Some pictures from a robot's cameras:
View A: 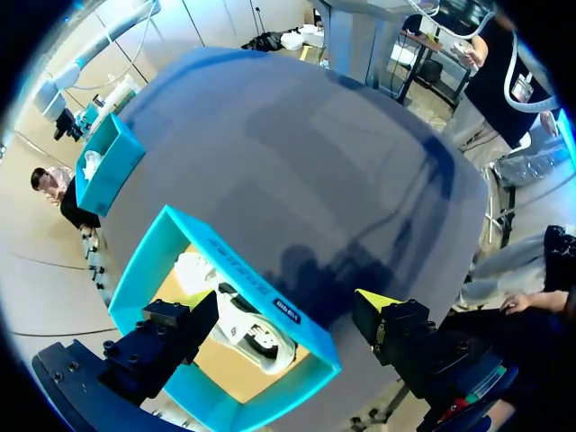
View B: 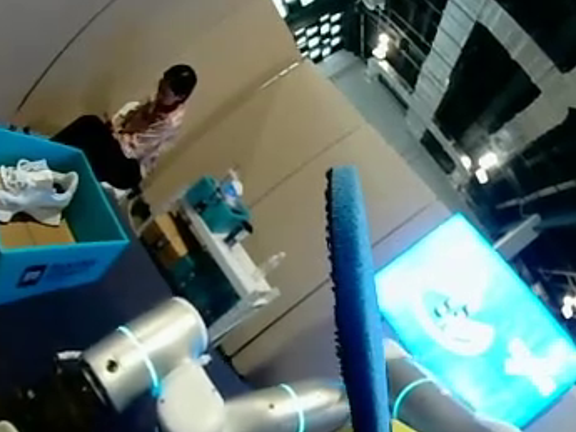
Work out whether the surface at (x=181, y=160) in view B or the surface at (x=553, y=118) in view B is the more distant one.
surface at (x=553, y=118) in view B
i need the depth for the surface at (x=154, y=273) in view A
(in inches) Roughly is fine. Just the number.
13
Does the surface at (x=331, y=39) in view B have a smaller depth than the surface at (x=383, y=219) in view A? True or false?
false
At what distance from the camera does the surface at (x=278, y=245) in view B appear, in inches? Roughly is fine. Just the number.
94
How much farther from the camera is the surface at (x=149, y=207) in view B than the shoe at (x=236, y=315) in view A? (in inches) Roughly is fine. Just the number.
101
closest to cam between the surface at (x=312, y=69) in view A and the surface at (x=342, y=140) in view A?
surface at (x=342, y=140) in view A
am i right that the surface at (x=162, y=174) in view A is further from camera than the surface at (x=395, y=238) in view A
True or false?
true
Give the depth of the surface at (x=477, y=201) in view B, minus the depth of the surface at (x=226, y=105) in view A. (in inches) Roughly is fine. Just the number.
239
